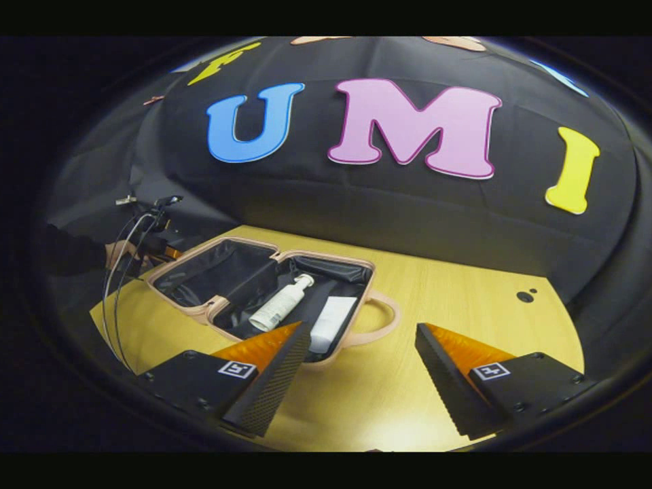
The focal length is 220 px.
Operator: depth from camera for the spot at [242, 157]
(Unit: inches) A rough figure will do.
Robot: That's 21 inches.
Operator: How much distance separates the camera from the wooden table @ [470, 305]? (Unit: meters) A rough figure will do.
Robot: 0.39 meters from the camera.
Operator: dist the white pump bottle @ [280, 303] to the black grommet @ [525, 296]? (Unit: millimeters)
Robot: That's roughly 628 millimeters.
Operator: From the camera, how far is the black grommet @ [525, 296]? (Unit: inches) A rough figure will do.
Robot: About 15 inches from the camera.
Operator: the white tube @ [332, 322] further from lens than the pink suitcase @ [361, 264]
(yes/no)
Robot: no
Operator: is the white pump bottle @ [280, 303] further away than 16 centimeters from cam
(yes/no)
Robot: yes
